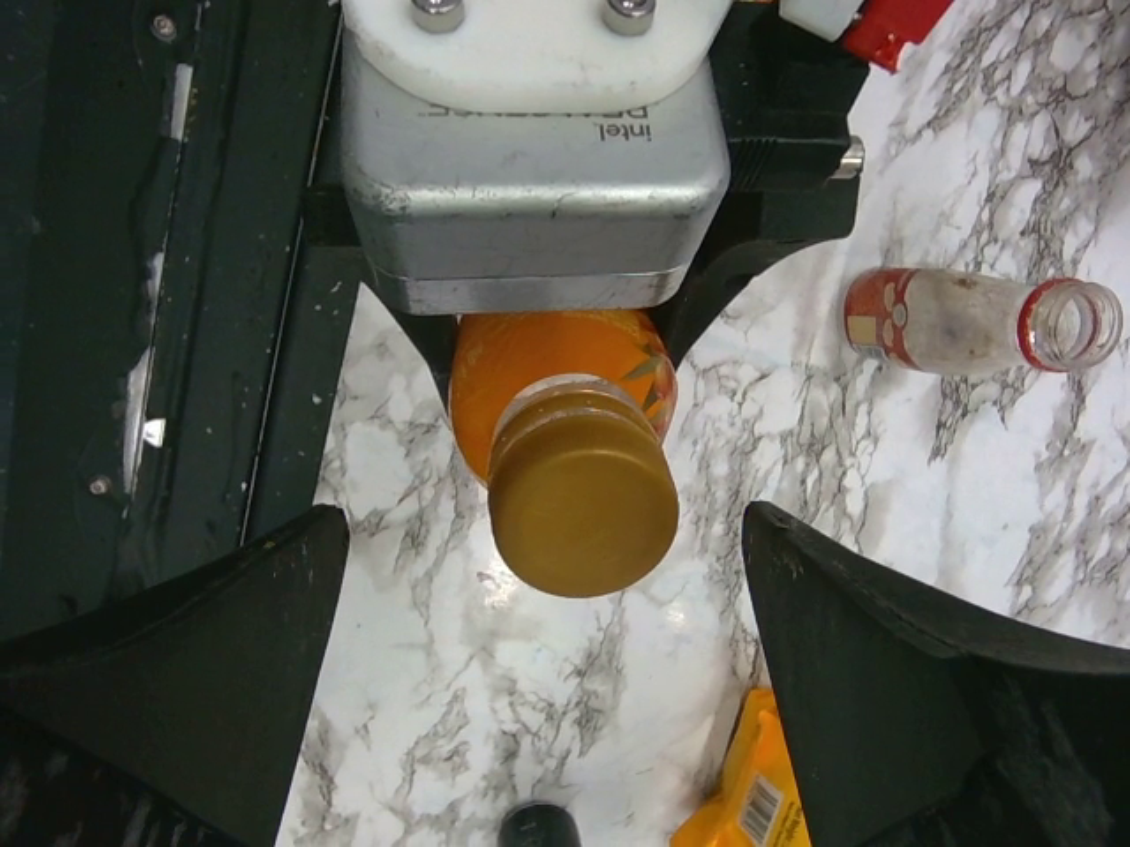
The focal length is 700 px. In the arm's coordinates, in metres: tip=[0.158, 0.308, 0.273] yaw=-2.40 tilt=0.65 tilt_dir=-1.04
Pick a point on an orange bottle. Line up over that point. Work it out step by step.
Orange bottle: pixel (562, 396)
Spot straight below the gripper: (541, 518)
Offset right in the image ≈ 0.007 m
Offset up in the image ≈ 0.025 m
Image right, in the arm's axes = (cos(yaw), sin(yaw)) = (cos(-2.40), sin(-2.40)) = (-0.737, -0.675)
Image up, in the arm's axes = (-sin(yaw), cos(yaw)) = (0.675, -0.737)
Move = offset right × image right + offset up × image up = 0.007 × (-0.737, -0.675) + 0.025 × (0.675, -0.737) = (0.012, -0.023) m
Goal = tip + move = (0.158, 0.308) + (0.012, -0.023) = (0.170, 0.285) m
Length of the move = √(0.012² + (-0.023)²) = 0.026 m
Lined up already (within 0.02 m)? 0.026 ≥ 0.02, so no
